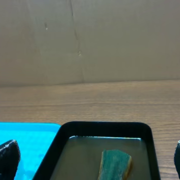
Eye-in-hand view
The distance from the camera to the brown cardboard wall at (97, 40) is 57 centimeters.
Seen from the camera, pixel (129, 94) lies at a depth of 53 centimeters.
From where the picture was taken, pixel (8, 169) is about 9 centimeters away.
